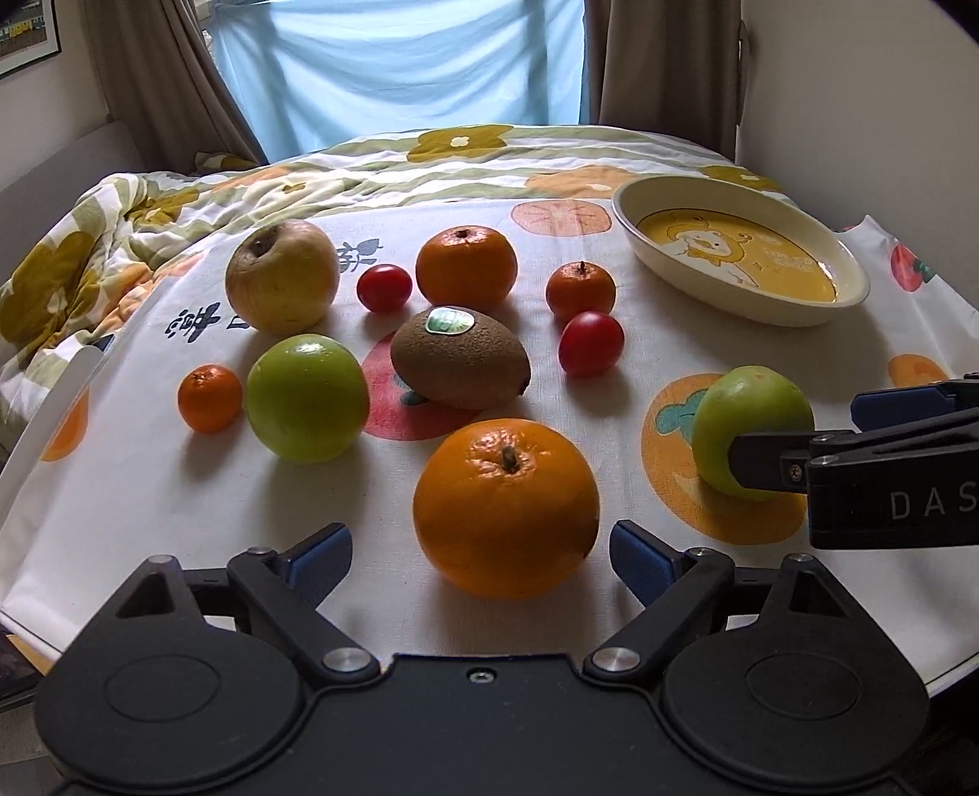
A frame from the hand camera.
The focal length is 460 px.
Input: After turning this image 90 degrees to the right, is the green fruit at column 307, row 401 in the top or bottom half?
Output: top
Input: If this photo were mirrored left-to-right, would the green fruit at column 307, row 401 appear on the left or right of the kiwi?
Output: right
